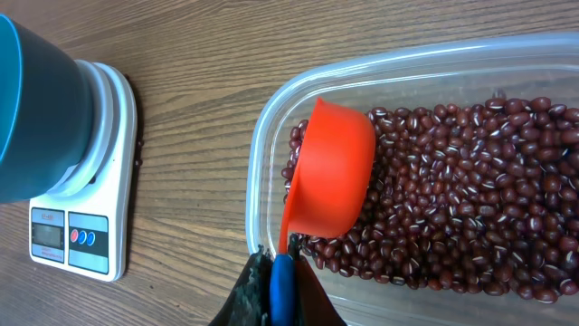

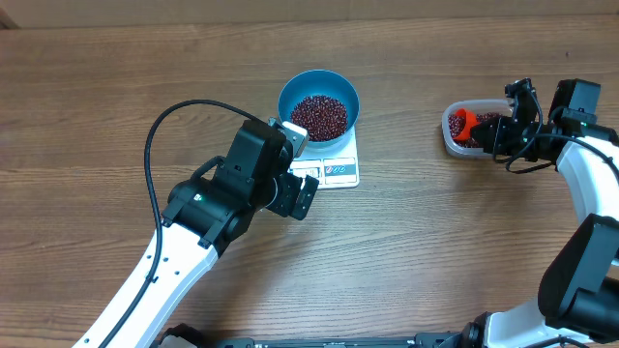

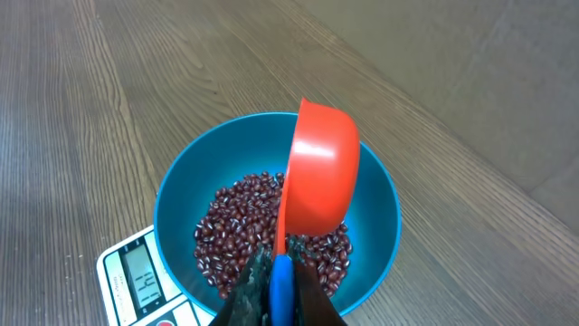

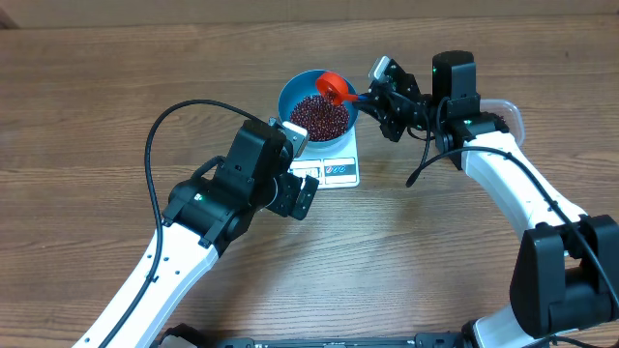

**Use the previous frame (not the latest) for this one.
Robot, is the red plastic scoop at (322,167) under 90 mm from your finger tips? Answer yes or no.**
Yes

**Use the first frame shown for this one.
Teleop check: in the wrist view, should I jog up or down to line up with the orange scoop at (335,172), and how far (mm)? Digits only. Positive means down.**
-19

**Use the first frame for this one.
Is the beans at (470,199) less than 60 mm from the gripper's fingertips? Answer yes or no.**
No

